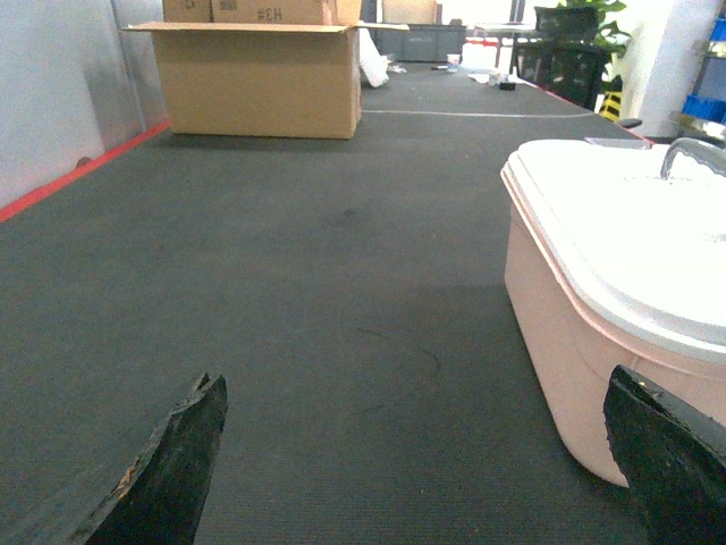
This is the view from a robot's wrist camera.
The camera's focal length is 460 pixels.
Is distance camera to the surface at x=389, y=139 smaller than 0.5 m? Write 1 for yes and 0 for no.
0
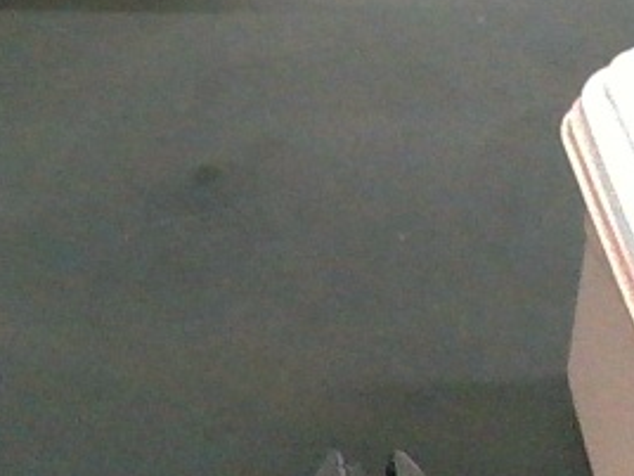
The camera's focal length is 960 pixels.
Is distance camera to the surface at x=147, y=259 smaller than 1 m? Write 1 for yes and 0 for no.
1
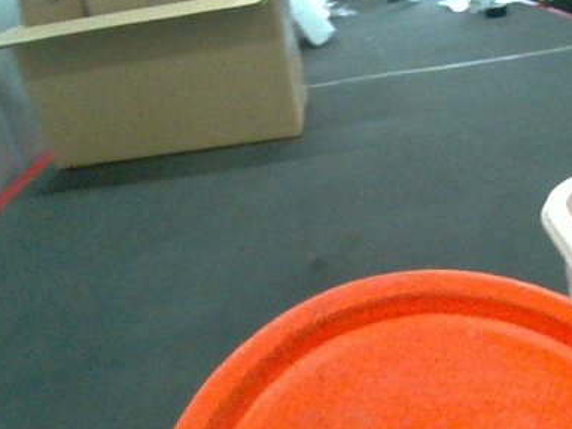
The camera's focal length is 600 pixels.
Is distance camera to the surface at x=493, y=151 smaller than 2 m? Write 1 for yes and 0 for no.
1
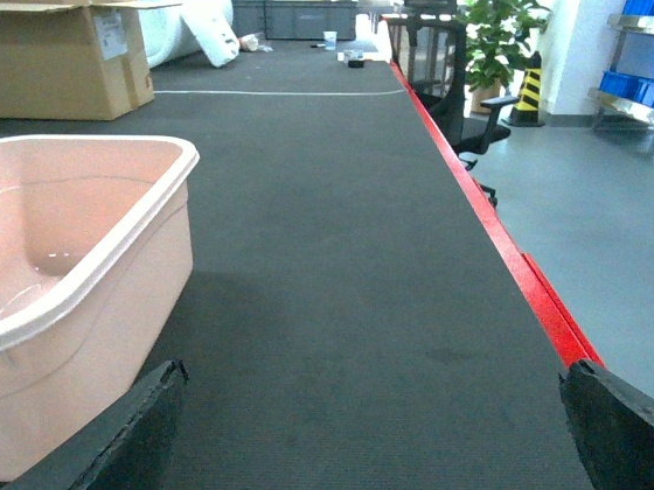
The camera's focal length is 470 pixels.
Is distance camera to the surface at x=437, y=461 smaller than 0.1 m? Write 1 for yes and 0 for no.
0
